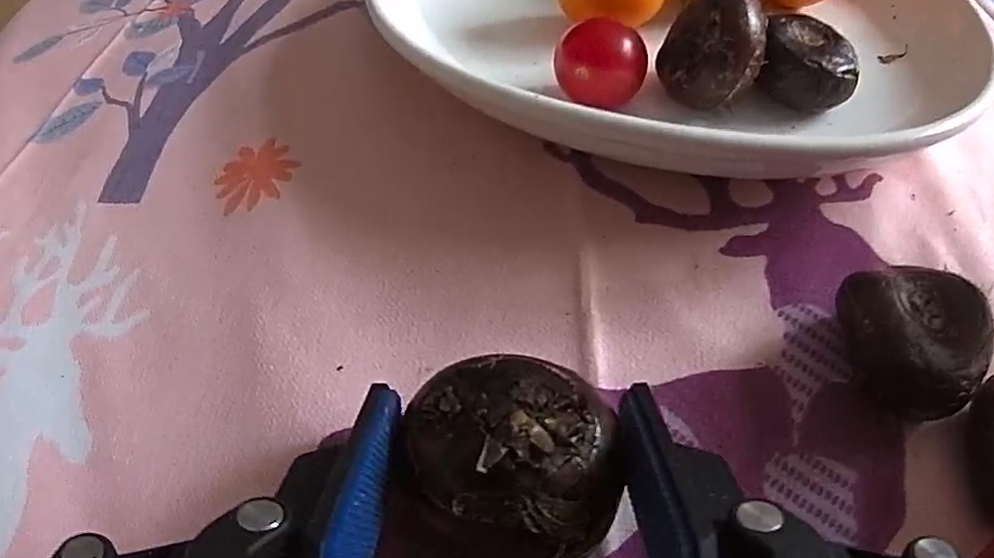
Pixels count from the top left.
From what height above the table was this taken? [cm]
12.6 cm
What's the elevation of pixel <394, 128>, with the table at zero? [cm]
0.0 cm
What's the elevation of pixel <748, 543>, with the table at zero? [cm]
4.6 cm
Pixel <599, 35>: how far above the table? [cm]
3.3 cm
